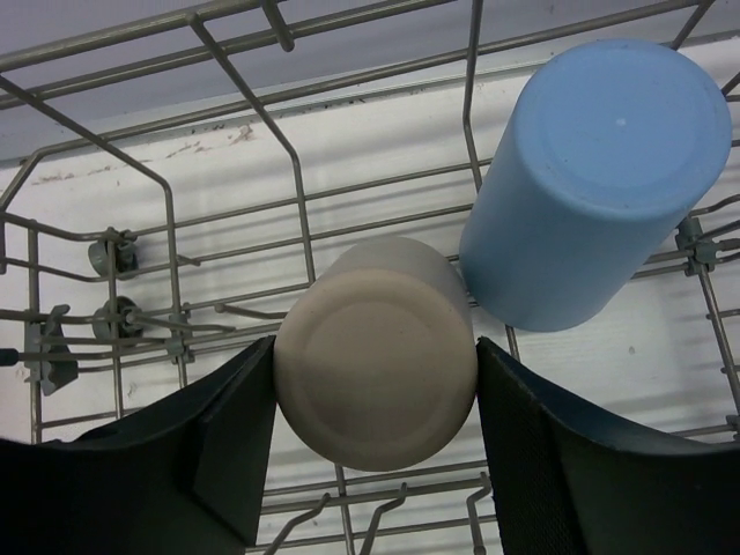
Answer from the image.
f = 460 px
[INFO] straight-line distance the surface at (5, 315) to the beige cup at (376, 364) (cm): 21
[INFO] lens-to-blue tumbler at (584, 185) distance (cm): 13
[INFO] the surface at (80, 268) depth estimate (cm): 33
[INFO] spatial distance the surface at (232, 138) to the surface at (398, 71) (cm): 16
